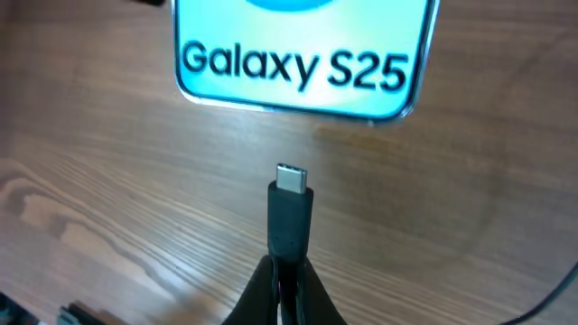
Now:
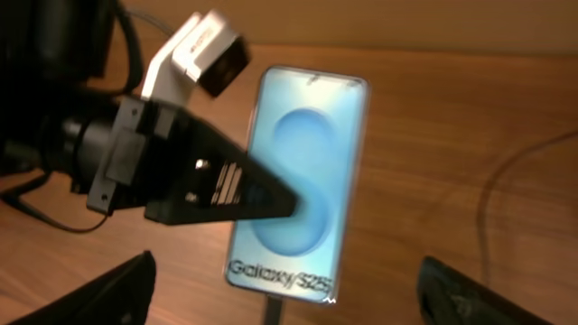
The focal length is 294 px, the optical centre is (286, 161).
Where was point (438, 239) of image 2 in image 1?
[525, 114]
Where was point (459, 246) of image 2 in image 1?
[557, 120]
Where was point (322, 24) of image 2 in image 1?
out of view
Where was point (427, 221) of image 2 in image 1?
[511, 90]
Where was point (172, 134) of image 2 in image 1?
moved
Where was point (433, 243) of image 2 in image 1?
[517, 119]
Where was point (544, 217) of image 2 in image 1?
out of view
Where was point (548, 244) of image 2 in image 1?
out of view
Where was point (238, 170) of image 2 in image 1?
moved
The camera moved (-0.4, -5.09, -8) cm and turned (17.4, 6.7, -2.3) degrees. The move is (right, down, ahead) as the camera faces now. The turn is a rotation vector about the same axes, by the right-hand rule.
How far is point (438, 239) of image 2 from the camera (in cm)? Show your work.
Same point in image 1: (525, 114)
Lens distortion: small
Corrected for the turn = (525, 114) rotated by (-17.4, -6.7, 2.3) degrees = (473, 212)
Disparity in x = 473 - 438 = 35 px
Pixels from centre = 473 - 286 = 187 px
Depth = (focal length · move right - pixels from centre · move ahead) / disparity = (294 · (-0.4) - 187 · (-8)) / 35 = (-117.6 - (-1496)) / 35 = 1378.4 / 35 = 39.4 cm
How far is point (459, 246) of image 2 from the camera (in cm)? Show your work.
Same point in image 1: (557, 120)
Lens distortion: small
Corrected for the turn = (557, 120) rotated by (-17.4, -6.7, 2.3) degrees = (501, 219)
Disparity in x = 501 - 459 = 42 px
Pixels from centre = 501 - 286 = 215 px
Depth = (focal length · move right - pixels from centre · move ahead) / disparity = (294 · (-0.4) - 215 · (-8)) / 42 = (-117.6 - (-1720)) / 42 = 1602.4 / 42 = 38.2 cm
